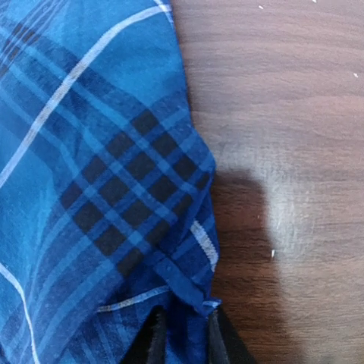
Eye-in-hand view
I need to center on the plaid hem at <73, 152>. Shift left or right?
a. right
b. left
b
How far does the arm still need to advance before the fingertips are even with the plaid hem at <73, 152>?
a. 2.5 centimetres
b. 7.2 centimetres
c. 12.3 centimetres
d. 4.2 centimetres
a
